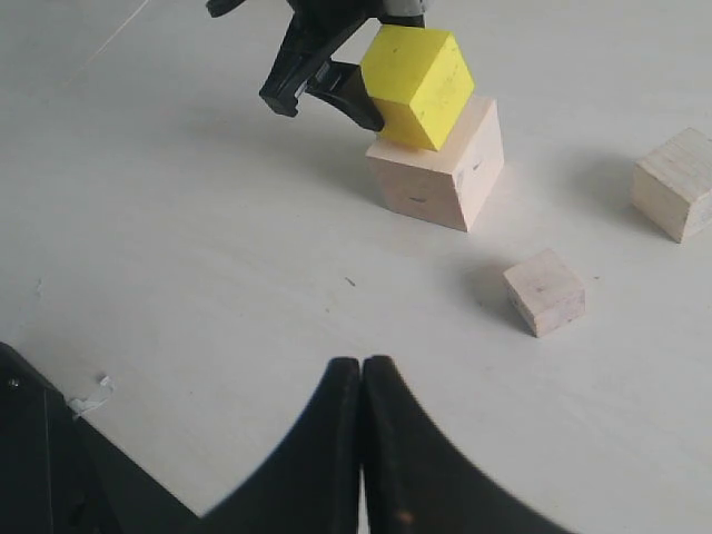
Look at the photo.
Which side would I find the small cube at column 545, row 292 on relative to my fingers, left or right? Reply in plain English. -> Easy: right.
